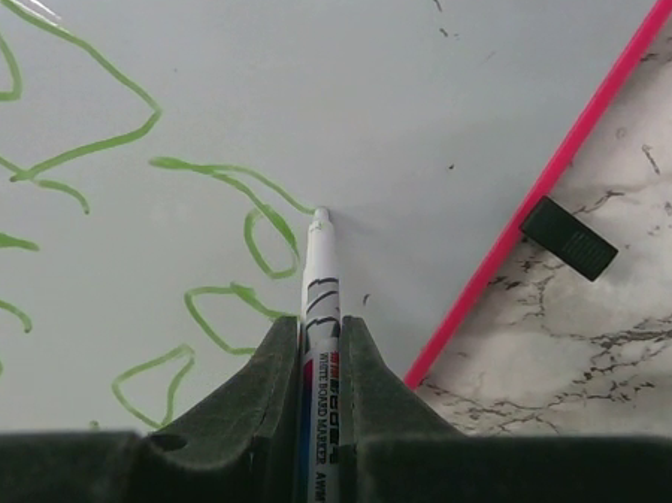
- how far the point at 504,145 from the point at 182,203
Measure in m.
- Approximately 0.108 m
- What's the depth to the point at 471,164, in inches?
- Approximately 7.7 in
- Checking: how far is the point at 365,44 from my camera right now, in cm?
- Approximately 18.4 cm
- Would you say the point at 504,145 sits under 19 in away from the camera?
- Yes
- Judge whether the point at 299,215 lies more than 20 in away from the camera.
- No
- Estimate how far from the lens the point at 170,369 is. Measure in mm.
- Approximately 207 mm
